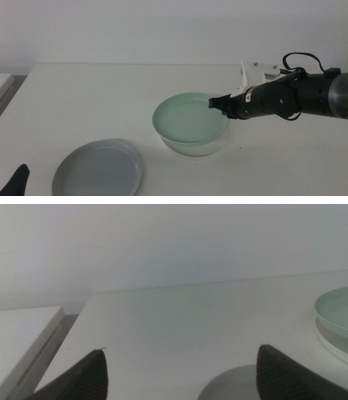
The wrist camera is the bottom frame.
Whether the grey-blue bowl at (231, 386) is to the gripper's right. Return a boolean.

True

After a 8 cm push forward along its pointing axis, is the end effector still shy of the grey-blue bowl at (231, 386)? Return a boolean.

True

